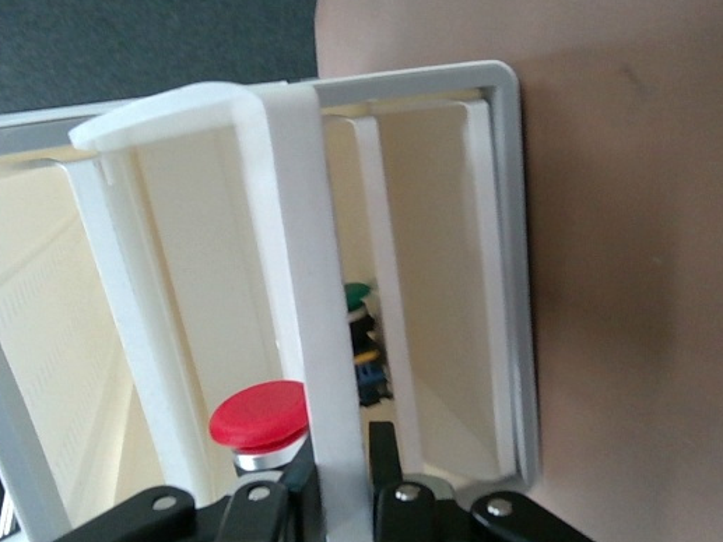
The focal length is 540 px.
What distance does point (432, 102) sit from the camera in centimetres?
28.5

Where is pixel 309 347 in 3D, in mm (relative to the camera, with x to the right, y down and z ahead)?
(-12, 17, 124)

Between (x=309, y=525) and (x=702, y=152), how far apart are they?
18.6 centimetres

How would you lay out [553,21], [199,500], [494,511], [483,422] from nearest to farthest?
[494,511] < [553,21] < [199,500] < [483,422]

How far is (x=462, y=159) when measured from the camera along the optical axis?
316 millimetres

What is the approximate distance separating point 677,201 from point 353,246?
0.587 feet

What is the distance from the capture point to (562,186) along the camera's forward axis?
0.910 ft

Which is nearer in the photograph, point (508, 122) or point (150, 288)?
point (150, 288)

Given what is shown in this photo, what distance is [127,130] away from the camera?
0.606ft

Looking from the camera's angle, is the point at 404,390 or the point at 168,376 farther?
the point at 404,390

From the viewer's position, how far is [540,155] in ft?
0.95

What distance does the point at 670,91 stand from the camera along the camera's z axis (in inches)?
7.95

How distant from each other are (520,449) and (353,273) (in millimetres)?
163

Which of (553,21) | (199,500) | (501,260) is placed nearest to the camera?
(553,21)

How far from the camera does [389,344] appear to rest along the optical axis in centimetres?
31.4

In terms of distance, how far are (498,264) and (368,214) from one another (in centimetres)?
8.7

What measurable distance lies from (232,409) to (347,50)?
46.9cm

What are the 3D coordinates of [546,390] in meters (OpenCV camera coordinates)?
(0.116, 0.075, 0.335)

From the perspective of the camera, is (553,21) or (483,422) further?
(483,422)

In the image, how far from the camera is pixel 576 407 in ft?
1.01

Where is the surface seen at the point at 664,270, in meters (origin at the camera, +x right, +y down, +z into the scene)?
(0.129, 0.000, 0.223)

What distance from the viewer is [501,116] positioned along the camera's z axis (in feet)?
0.96

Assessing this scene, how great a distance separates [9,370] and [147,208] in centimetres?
9.7
